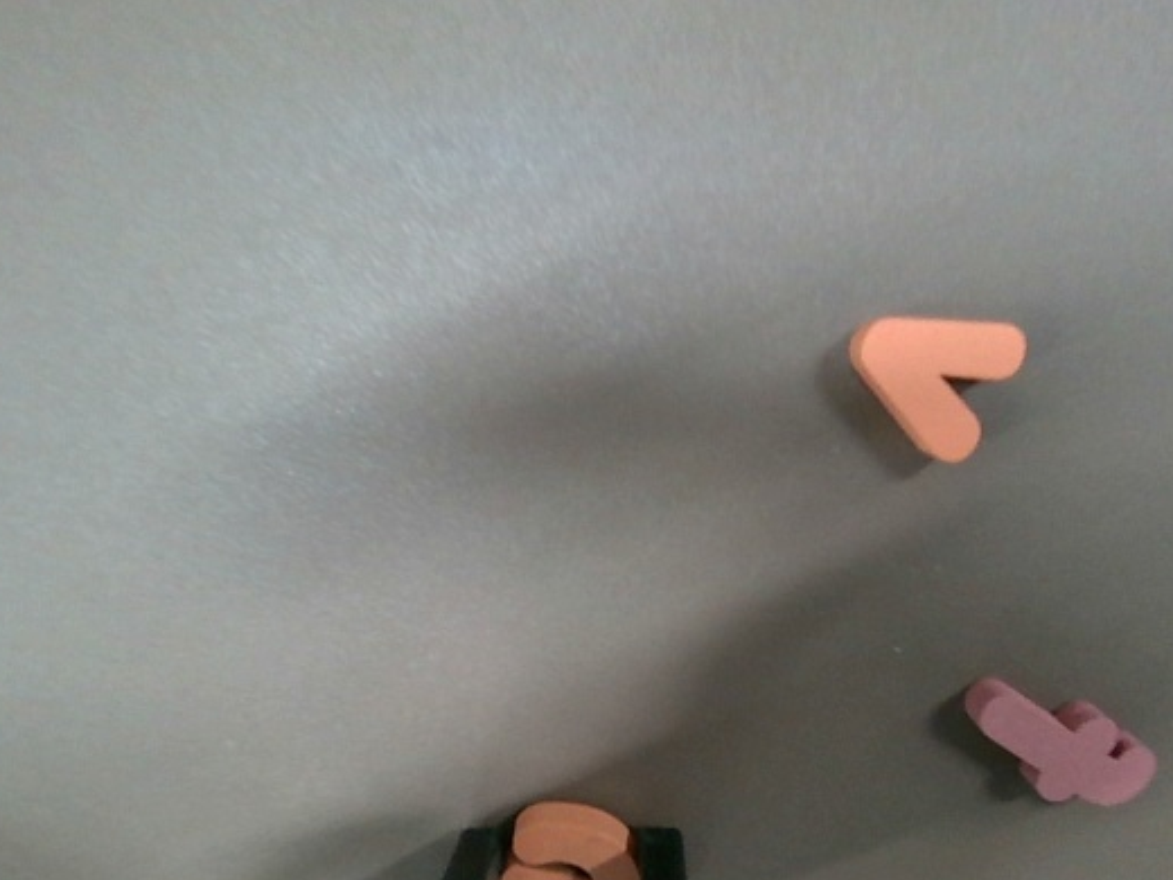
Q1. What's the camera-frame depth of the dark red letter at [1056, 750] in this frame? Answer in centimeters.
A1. 15.0 cm

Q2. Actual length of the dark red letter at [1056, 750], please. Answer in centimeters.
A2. 3.4 cm

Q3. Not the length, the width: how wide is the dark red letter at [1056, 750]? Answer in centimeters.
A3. 1.7 cm

